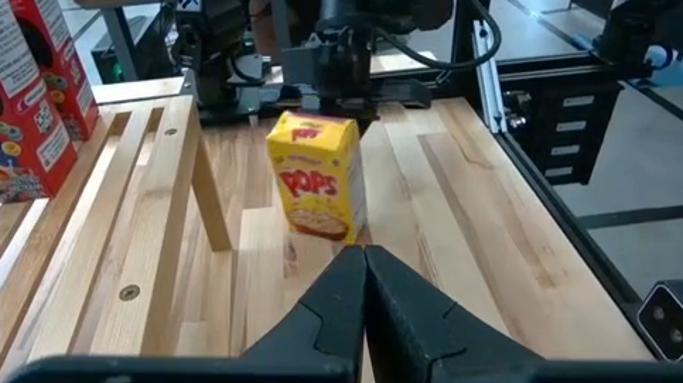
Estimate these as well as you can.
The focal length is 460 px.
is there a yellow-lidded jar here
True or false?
false

